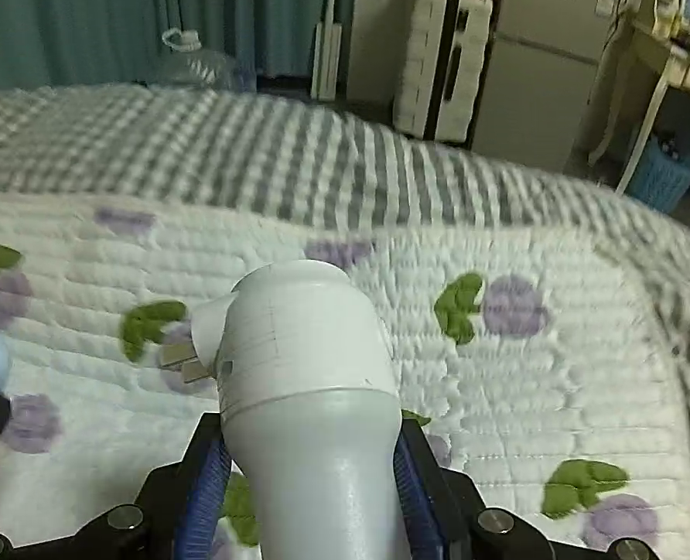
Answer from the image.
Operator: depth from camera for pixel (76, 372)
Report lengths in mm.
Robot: 263
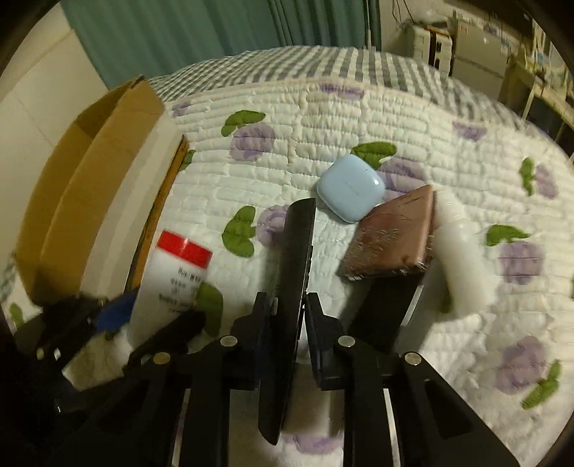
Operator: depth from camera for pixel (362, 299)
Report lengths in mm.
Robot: 150
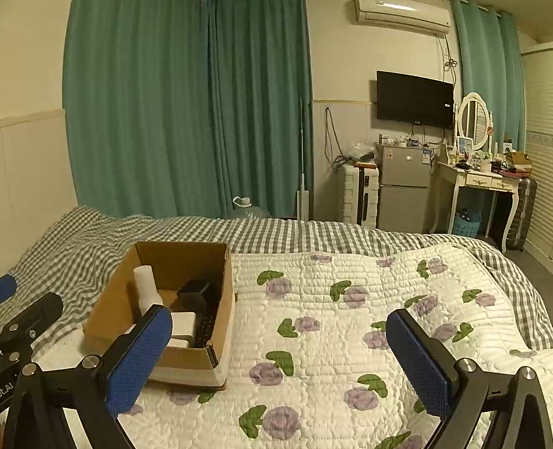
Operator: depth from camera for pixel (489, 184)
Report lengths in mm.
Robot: 1512
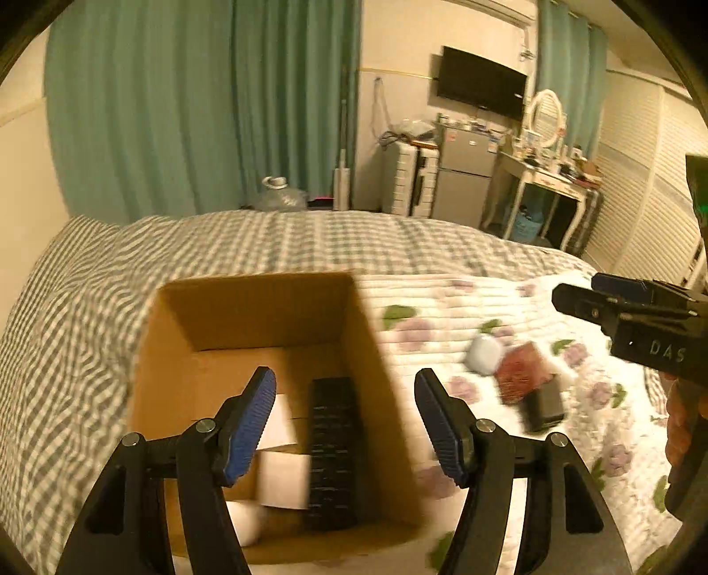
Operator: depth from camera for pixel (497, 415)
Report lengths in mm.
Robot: 273
